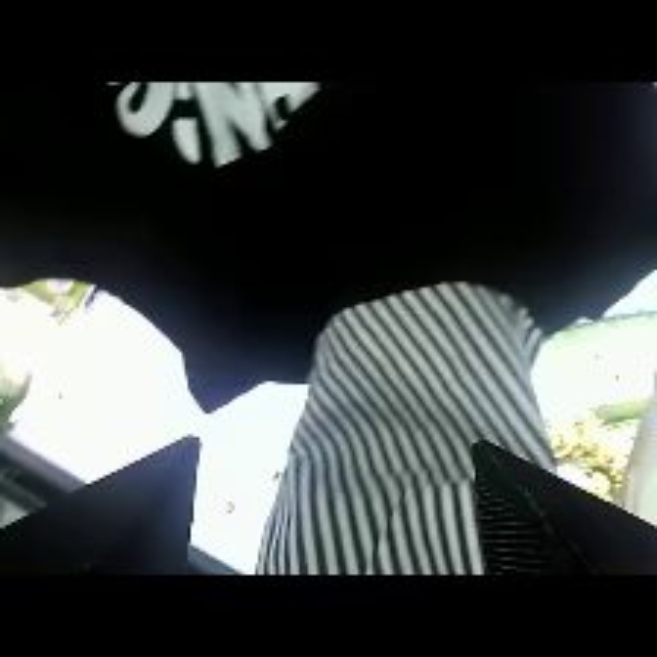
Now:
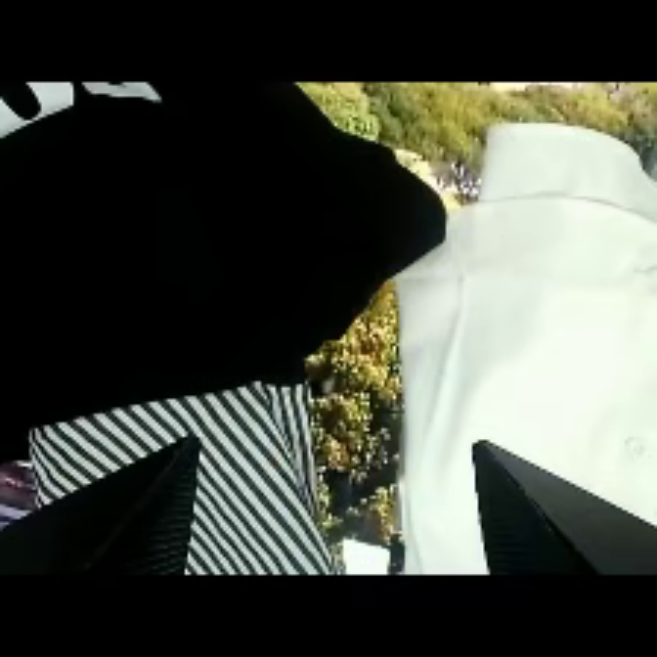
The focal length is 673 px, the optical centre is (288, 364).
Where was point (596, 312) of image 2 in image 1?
out of view
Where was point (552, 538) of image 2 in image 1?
on the gripper
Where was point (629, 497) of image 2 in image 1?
out of view
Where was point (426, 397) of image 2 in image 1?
out of view
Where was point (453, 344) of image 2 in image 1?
out of view
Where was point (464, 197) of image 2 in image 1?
out of view
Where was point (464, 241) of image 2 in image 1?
out of view
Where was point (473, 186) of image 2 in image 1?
out of view
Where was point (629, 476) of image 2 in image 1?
out of view
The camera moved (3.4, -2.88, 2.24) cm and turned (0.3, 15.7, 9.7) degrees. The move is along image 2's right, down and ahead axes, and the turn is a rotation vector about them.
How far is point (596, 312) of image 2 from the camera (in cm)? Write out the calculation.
Match in image 1: out of view, so can't triangulate
Depth by eye ~ 39.6 cm
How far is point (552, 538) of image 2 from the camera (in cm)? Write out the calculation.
Match in image 1: it moves with the camera, so can't triangulate
Depth by eye ~ 13.4 cm
